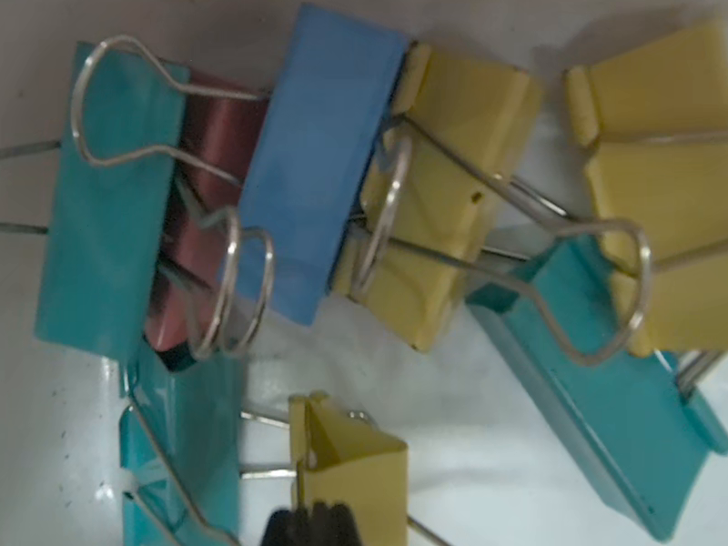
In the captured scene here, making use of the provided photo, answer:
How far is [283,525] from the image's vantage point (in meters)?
0.091

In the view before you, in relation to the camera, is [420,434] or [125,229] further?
[420,434]

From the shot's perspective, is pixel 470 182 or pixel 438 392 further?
pixel 438 392

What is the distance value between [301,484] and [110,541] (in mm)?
57

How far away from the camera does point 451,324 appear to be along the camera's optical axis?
0.446 ft

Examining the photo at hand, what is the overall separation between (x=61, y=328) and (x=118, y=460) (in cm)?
4.8

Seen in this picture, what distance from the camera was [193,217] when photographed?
0.106m

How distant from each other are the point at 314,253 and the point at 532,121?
0.152ft

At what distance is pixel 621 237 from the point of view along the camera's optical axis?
0.381 feet

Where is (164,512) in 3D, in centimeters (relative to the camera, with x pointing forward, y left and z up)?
(13.3, 4.3, -4.6)

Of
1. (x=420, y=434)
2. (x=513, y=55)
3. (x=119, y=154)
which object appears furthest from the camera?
(x=420, y=434)

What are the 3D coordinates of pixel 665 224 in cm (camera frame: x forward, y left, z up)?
(11.2, -5.2, 0.9)

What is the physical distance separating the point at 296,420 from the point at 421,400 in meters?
0.029

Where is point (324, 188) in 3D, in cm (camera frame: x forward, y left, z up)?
(10.5, 0.7, 1.4)

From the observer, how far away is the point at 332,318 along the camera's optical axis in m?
0.137

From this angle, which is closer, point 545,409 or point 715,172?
point 715,172

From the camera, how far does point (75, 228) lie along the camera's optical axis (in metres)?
0.100

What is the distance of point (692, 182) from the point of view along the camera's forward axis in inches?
4.27

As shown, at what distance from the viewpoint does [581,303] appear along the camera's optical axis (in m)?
0.122

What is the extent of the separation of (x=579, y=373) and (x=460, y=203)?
0.121 feet

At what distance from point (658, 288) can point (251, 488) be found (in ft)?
0.314

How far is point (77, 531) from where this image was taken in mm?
137

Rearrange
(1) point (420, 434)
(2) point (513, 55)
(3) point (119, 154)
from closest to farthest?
(3) point (119, 154) → (2) point (513, 55) → (1) point (420, 434)
